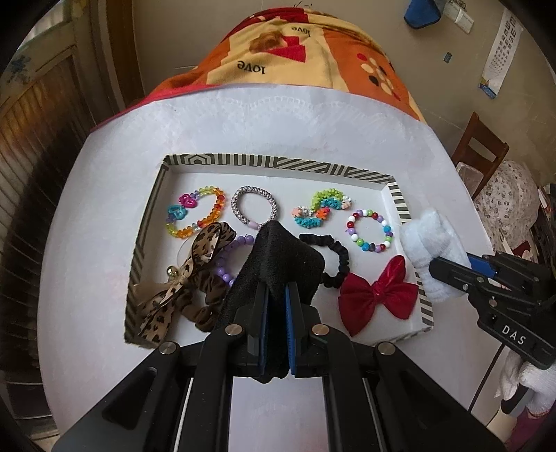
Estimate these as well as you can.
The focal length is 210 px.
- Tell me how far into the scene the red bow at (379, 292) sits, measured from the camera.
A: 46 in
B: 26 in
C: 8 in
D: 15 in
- C: 8 in
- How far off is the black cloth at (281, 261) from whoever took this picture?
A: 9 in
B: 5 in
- B: 5 in
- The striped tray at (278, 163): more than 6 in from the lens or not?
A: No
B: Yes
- B: Yes
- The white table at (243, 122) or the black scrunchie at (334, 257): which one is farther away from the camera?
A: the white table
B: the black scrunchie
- A: the white table
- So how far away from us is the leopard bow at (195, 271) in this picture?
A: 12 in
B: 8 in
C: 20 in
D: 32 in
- B: 8 in
